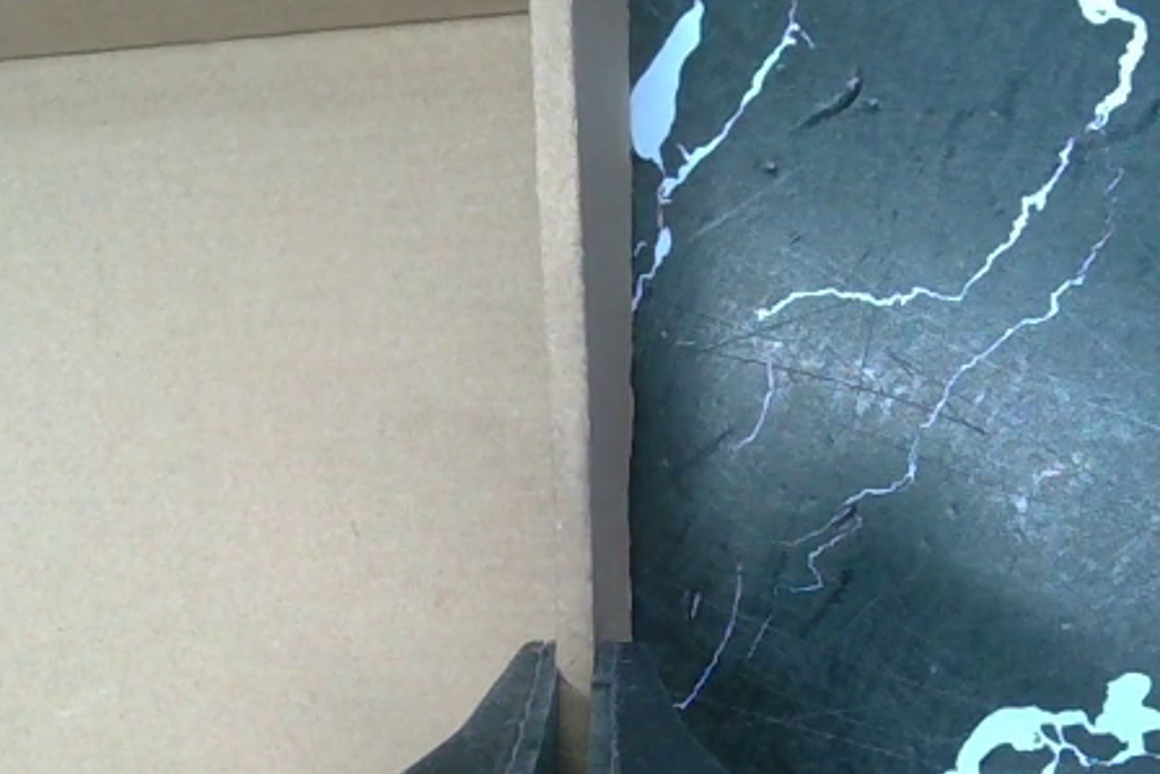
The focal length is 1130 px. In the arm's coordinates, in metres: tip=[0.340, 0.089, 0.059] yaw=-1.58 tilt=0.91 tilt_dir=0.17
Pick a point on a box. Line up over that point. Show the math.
Box: at (81, 213)
Spot straight below the gripper: (638, 642)
Error right in the image ≈ -0.101 m
Error up in the image ≈ 0.077 m
Image right, in the arm's axes = (cos(yaw), sin(yaw)) = (cos(-1.58), sin(-1.58)) = (-0.009, -1.000)
Image up, in the arm's axes = (-sin(yaw), cos(yaw)) = (1.000, -0.009)
Move = error right × image right + error up × image up = -0.101 × (-0.009, -1.000) + 0.077 × (1.000, -0.009) = (0.078, 0.100) m
New position = tip + move = (0.340, 0.089) + (0.078, 0.100) = (0.418, 0.189) m
Length of the move = √(0.078² + 0.100²) = 0.127 m
Lined up to begin with (within 0.02 m)? 0.127 ≥ 0.02, so no
